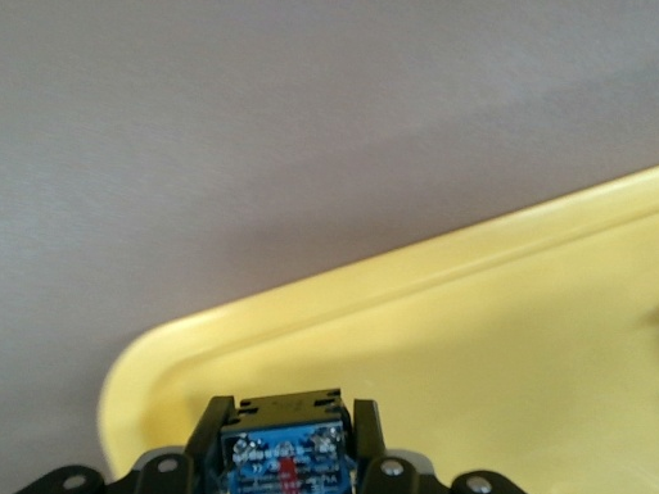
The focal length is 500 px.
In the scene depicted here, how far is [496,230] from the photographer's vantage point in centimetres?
18.6

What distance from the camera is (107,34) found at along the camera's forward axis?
0.191 metres

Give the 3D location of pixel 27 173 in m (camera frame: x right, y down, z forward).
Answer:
(-0.117, -0.028, 0.191)

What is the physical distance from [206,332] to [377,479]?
0.278 feet

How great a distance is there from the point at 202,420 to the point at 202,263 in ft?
0.242

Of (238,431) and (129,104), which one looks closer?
(238,431)

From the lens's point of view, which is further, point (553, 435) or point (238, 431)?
point (553, 435)

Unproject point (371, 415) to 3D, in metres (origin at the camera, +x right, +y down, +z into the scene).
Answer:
(0.012, 0.049, 0.145)

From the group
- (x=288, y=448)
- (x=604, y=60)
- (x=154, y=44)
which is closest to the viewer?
(x=288, y=448)

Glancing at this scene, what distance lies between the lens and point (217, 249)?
201mm

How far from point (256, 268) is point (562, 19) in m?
0.167

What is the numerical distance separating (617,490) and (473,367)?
0.308 feet

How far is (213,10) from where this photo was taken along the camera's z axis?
195mm

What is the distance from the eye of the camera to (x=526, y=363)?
0.715 feet

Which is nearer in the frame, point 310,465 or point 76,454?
point 310,465

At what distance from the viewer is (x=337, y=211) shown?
8.08 inches

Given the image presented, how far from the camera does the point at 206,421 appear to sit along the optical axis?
141 millimetres

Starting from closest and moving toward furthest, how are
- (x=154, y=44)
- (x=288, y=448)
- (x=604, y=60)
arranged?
(x=288, y=448) < (x=154, y=44) < (x=604, y=60)

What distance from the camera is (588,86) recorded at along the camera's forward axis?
214 millimetres

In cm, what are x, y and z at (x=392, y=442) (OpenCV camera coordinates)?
(2.7, 8.4, 21.4)

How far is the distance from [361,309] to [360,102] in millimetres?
86

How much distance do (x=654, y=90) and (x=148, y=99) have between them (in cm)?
21.6

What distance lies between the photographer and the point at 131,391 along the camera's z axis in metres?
0.171
